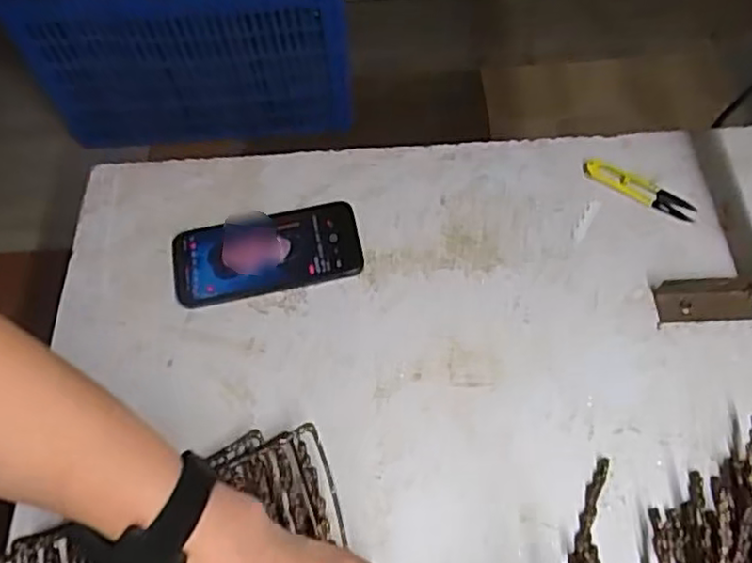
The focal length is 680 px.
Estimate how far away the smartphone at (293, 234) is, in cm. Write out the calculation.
Edges: (173, 274), (359, 237)
Real size parallel to the image plane ≈ 17.4 cm
Size in pixels = √((359 - 173)² + (274 - 237)²) = 190 px
Distance from the camera = focal length × real size / size in pixels = 680 × 17.4 / 190 = 62.3 cm
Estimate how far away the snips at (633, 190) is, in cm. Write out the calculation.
Edges: (583, 162), (694, 214)
Real size parallel to the image plane ≈ 11.6 cm
Size in pixels = √((694 - 583)² + (214 - 162)²) = 123 px
Distance from the camera = focal length × real size / size in pixels = 680 × 11.6 / 123 = 64.1 cm
